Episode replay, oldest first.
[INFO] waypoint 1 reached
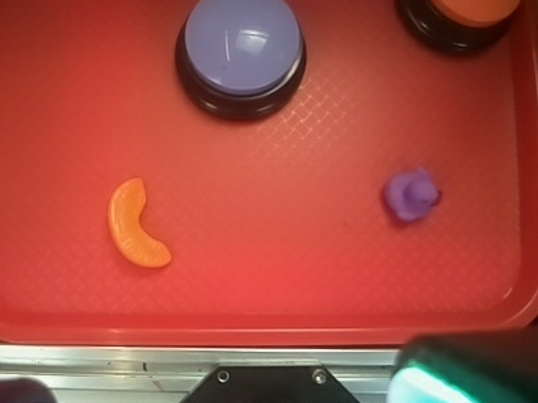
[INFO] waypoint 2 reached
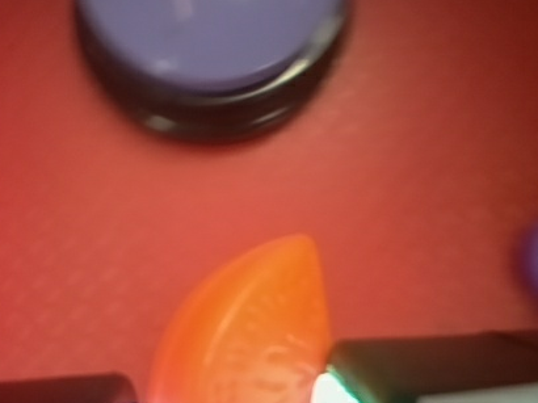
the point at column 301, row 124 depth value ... 0.16 m
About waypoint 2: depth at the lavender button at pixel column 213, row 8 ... 0.13 m
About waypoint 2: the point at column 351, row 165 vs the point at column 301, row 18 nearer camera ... the point at column 301, row 18
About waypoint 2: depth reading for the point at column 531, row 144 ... 0.17 m
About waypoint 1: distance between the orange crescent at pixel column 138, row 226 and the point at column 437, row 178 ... 0.21 m
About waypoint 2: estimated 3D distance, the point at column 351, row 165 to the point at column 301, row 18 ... 0.05 m
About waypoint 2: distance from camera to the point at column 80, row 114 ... 0.15 m
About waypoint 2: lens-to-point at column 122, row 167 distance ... 0.15 m
